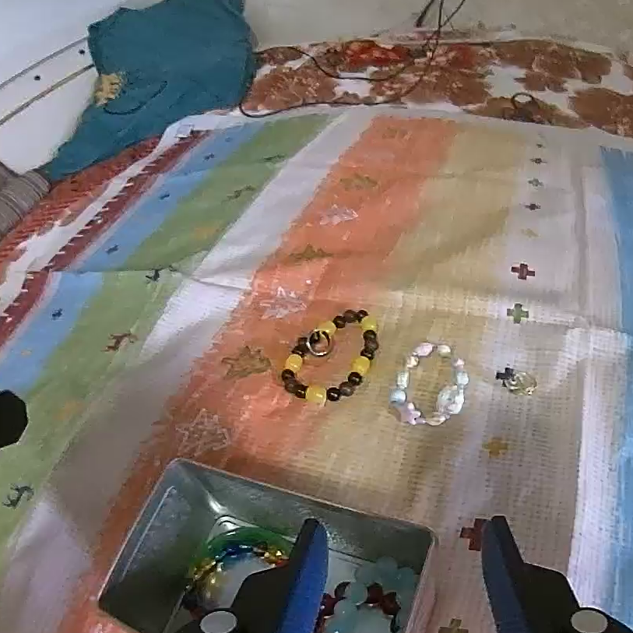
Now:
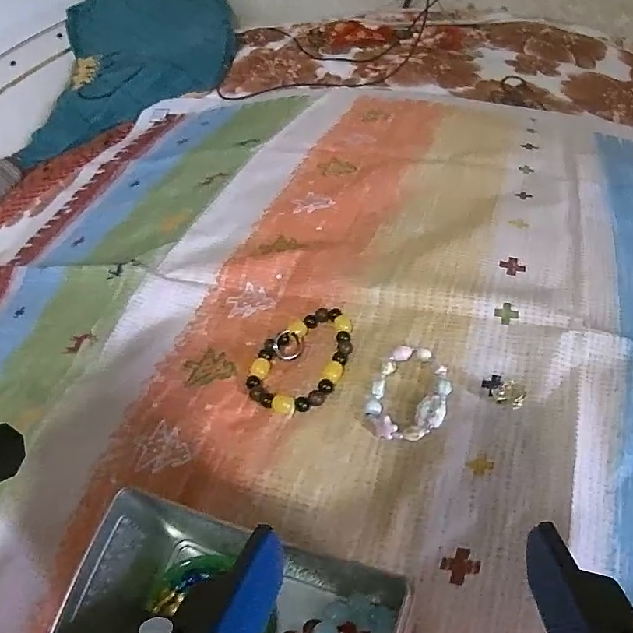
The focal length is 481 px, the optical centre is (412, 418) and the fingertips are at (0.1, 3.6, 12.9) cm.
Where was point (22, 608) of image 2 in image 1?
[65, 583]
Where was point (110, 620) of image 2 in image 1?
[154, 589]
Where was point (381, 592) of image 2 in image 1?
[406, 557]
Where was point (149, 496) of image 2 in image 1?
[198, 467]
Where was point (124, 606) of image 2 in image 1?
[168, 575]
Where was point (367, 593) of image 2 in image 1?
[393, 557]
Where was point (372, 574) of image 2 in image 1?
[398, 542]
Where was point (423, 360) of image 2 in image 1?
[443, 355]
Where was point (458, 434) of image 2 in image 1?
[475, 419]
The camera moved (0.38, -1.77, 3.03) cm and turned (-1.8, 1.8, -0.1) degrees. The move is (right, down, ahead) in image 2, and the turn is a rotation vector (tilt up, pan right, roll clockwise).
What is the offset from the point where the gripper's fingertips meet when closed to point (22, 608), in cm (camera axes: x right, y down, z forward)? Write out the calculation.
In image 1: (65, 583)
Lens distortion: too large to triangulate
Depth by eye ≈ 20.1 cm
Right of the camera ≈ -23.5 cm
Down from the camera ≈ 11.5 cm
From the fingertips = (right, down, depth) - fingertips = (-23.5, 11.5, 20.1) - (0.1, 3.6, 12.9) = (-23.6, 7.9, 7.2) cm
If I closed now, would that point be between the fingertips? no
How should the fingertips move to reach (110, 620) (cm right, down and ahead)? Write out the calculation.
In image 1: (154, 589)
Lens distortion: too large to triangulate
Depth by eye ≈ 18.3 cm
Right of the camera ≈ -14.6 cm
Down from the camera ≈ 9.8 cm
From the fingertips = (right, down, depth) - fingertips = (-14.6, 9.8, 18.3) - (0.1, 3.6, 12.9) = (-14.7, 6.2, 5.4) cm
If I closed now, would that point be between the fingertips? no
